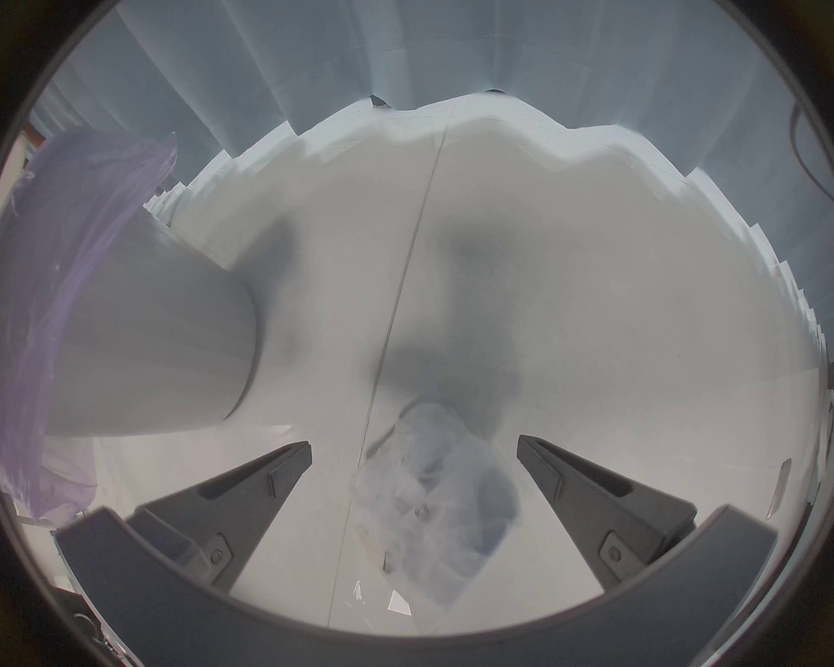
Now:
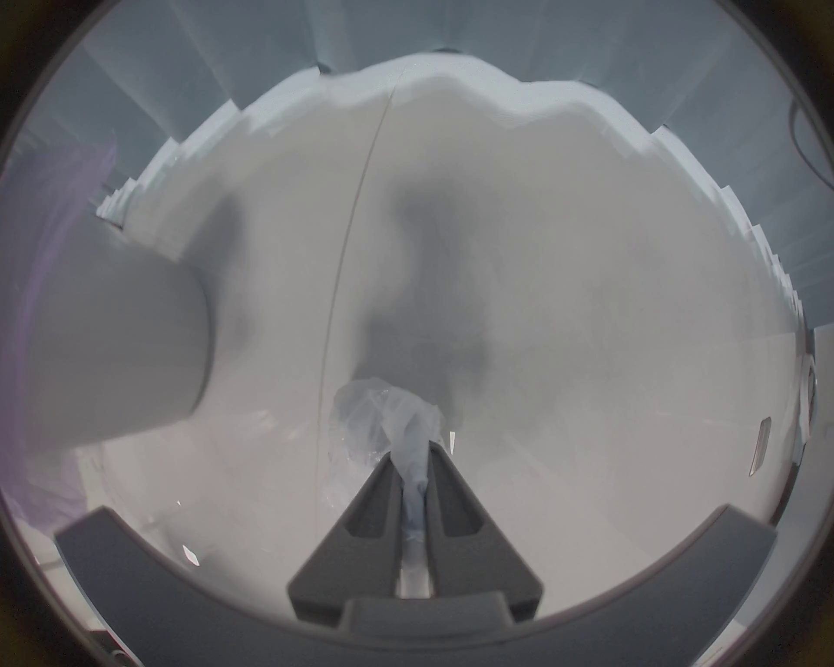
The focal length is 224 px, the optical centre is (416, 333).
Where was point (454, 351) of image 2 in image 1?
[500, 386]
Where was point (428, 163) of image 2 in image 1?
[479, 203]
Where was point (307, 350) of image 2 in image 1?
[356, 373]
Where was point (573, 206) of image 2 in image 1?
[613, 250]
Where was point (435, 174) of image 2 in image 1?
[486, 214]
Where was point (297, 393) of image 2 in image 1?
[341, 414]
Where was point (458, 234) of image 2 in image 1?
[508, 274]
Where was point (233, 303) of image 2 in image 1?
[283, 320]
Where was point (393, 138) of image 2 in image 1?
[445, 176]
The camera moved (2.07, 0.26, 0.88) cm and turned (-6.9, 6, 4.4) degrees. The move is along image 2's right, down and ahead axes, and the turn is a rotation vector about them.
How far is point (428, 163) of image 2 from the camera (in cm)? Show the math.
Same point in image 1: (479, 203)
Lens distortion: too large to triangulate
Depth by eye: about 18.5 cm
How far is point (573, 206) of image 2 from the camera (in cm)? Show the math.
Same point in image 1: (613, 250)
Lens distortion: too large to triangulate
Depth by eye: about 16.8 cm
